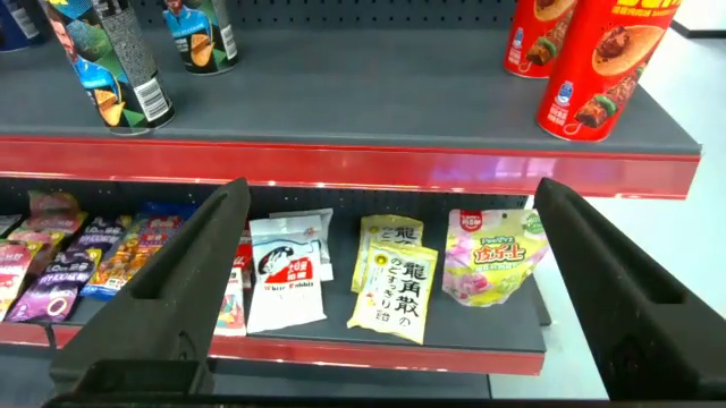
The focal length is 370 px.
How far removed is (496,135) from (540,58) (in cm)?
14.1

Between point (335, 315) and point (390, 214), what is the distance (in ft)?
0.849

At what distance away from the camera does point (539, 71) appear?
0.422 m

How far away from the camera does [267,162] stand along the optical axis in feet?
1.141

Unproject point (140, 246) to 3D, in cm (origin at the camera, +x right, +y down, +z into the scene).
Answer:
(-44.9, 8.4, 76.0)

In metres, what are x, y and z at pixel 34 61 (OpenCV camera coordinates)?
(-0.442, -0.195, 0.508)

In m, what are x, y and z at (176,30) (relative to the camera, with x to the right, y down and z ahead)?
(-0.208, -0.197, 0.420)

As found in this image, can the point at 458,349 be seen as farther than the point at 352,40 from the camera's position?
Yes

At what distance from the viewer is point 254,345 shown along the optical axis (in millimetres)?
666

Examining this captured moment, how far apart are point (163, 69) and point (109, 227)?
52.3 centimetres

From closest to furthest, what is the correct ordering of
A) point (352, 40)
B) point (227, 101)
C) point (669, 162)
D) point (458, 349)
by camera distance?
point (669, 162)
point (227, 101)
point (352, 40)
point (458, 349)

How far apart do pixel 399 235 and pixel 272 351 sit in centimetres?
32.9

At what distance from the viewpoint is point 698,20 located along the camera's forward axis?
112.36 inches

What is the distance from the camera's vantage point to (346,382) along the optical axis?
100.8 cm

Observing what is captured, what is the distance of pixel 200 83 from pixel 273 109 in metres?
0.118

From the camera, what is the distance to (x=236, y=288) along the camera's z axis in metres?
0.689

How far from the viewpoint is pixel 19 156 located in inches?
14.61

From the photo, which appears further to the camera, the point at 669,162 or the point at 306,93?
the point at 306,93

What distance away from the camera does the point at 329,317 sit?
676 millimetres

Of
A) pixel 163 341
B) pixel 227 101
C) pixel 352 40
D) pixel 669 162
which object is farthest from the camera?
pixel 352 40

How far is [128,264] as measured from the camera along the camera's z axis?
0.731 m

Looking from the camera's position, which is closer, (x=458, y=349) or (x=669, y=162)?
(x=669, y=162)

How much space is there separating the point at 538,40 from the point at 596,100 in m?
0.126
